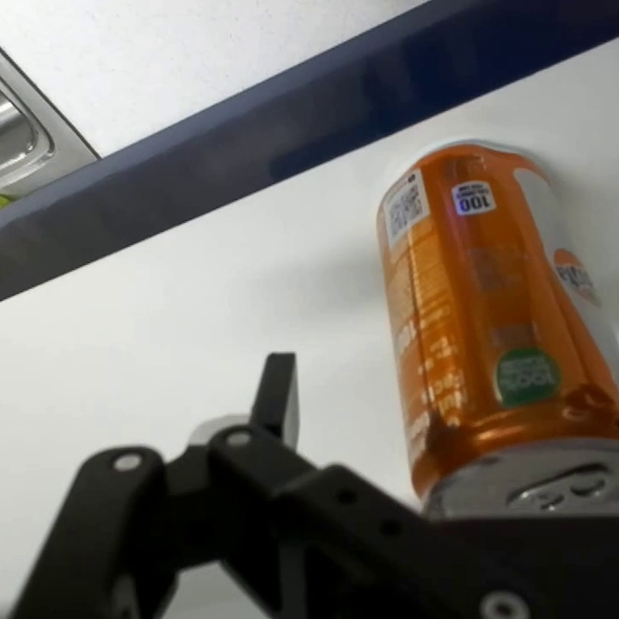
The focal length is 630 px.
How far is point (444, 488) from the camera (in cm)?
14.0
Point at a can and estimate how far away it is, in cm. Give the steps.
Position in the image: (488, 284)
Edges: (394, 348), (606, 319)
Span in pixels = sqrt((606 - 394)^2 + (348 - 319)^2) = 214 px
Physical span: about 5.5 cm
Depth = focal length * physical span / span in pixels = 630 * 5.5 / 214 = 16.2 cm
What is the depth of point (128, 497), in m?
0.097
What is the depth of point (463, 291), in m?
0.158
